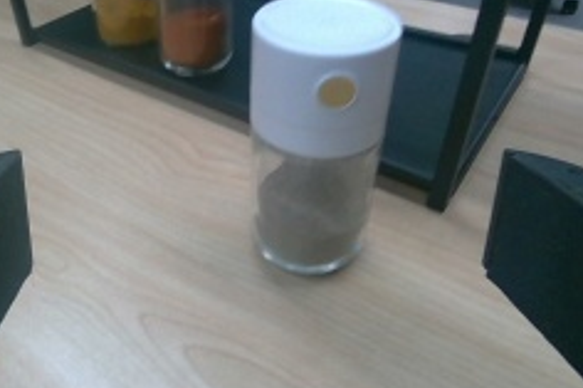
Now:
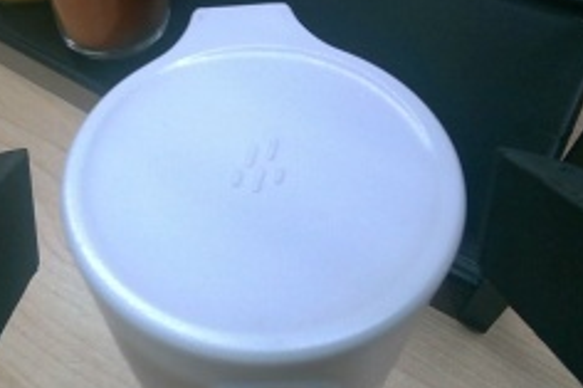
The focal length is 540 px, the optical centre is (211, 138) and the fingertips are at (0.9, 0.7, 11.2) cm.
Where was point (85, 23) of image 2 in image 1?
[180, 47]
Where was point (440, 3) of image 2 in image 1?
[420, 52]
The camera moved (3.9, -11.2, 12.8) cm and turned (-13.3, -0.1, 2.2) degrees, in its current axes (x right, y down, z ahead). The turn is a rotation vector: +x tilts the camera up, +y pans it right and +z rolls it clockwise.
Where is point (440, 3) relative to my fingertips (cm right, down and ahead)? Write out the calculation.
Match in image 1: (420, 52)
Lens distortion: small
Corrected for the turn = (420, 52) rotated by (13.3, 0.1, -2.2) degrees = (429, -93)
Disparity in y = -93 − 3 = -96 px
Pixels from centre = -93 − 138 = -231 px
Depth = (focal length × move down − pixels from centre × move ahead) ÷ disparity = (540 × (-11.2) − (-231) × 12.8) ÷ (-96) = (-6048 − (-2956.8)) ÷ (-96) = -3091.2 ÷ (-96) = 32.2 cm
Right of the camera ≈ 13.8 cm
Down from the camera ≈ -8.1 cm
Offset = (right, down, depth) − fingertips = (13.8, -8.1, 32.2) − (0.9, 0.7, 11.2) = (12.9, -8.8, 21.0) cm
Between the fingers? no
